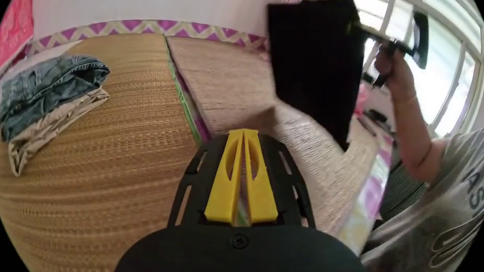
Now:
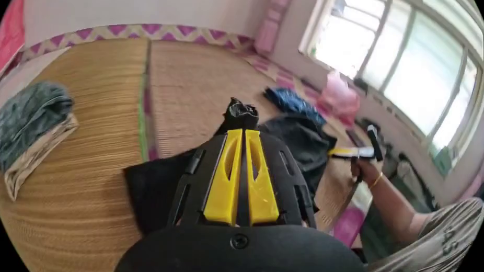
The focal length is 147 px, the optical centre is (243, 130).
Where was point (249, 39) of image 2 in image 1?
[259, 38]
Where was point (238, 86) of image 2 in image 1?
[259, 75]
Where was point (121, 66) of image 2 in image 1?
[144, 53]
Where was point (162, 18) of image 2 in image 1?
[177, 15]
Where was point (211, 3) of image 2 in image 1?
[224, 2]
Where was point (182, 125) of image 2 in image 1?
[220, 101]
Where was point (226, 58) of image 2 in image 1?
[240, 54]
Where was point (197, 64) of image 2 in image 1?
[217, 56]
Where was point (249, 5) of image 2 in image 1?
[259, 5]
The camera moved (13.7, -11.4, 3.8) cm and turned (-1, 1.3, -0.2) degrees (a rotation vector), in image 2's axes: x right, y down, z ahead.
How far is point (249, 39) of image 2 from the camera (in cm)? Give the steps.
Same point in image 1: (259, 38)
Lens distortion: too large to triangulate
Depth by eye ≈ 232.1 cm
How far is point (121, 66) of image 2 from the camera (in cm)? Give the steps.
Same point in image 1: (144, 53)
Lens distortion: too large to triangulate
Depth by eye ≈ 75.8 cm
